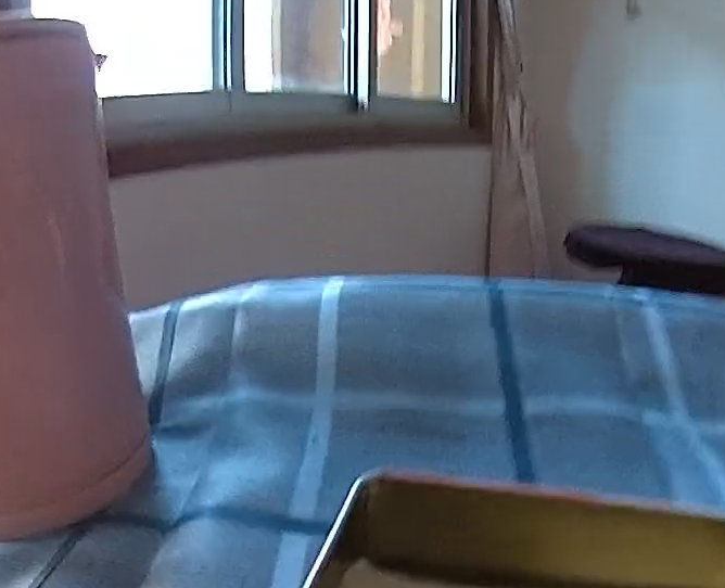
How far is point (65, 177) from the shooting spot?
10.73 inches

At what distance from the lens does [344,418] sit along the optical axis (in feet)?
1.136

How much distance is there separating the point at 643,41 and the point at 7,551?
2.617 metres

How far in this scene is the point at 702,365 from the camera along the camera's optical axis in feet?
1.230

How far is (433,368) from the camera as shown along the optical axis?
1.219ft

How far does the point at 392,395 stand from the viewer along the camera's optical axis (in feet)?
1.174

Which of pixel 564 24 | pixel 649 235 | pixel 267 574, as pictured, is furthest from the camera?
pixel 564 24

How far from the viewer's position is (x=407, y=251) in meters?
2.021

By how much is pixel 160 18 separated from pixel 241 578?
1312mm

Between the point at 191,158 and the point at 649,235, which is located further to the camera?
the point at 649,235

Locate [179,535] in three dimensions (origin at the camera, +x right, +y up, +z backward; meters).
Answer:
(-0.078, -0.099, -0.259)

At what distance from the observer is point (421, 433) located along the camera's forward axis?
1.103 ft

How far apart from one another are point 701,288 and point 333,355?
1.876 metres

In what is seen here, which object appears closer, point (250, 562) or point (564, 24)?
point (250, 562)

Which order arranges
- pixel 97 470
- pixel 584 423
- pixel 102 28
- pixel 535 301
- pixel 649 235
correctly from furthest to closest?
pixel 649 235, pixel 102 28, pixel 535 301, pixel 584 423, pixel 97 470

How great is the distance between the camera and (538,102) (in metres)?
2.556

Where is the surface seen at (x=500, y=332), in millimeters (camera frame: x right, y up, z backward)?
(83, -22, -393)

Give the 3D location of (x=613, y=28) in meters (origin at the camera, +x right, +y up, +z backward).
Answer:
(0.943, 1.087, -2.326)

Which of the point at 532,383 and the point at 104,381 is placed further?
the point at 532,383

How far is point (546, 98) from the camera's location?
2.536 m

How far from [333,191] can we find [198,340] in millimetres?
1314

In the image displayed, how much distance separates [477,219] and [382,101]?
650 millimetres

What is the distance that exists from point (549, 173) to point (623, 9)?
29.86 inches
